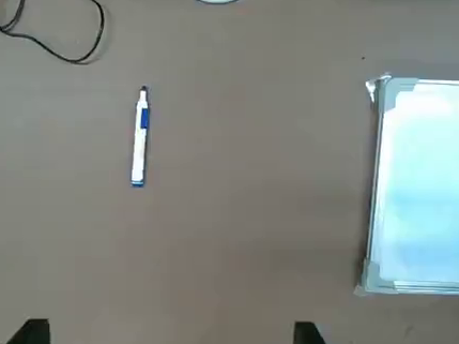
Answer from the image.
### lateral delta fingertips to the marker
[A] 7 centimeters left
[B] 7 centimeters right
A

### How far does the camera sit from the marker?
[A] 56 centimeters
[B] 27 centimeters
A

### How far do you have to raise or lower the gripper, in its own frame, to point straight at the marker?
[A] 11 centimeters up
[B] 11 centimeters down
A

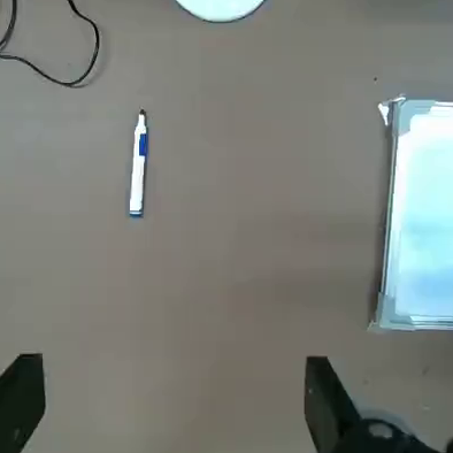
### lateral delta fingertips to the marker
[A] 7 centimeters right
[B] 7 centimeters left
B

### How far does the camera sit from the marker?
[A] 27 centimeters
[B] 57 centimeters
B

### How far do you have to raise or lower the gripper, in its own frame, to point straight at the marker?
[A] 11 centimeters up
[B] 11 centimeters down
A

